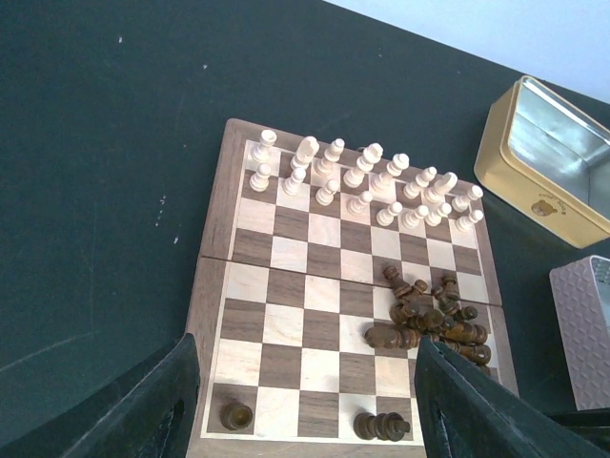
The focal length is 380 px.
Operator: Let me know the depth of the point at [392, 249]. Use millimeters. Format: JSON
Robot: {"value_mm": 347}
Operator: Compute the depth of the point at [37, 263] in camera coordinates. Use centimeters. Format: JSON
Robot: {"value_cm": 26.6}
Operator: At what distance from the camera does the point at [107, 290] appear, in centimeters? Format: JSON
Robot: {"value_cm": 27.4}
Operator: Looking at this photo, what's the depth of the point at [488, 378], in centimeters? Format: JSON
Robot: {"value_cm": 6.9}
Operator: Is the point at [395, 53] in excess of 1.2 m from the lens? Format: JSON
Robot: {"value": false}
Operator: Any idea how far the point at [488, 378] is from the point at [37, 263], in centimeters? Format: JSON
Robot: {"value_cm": 30.1}
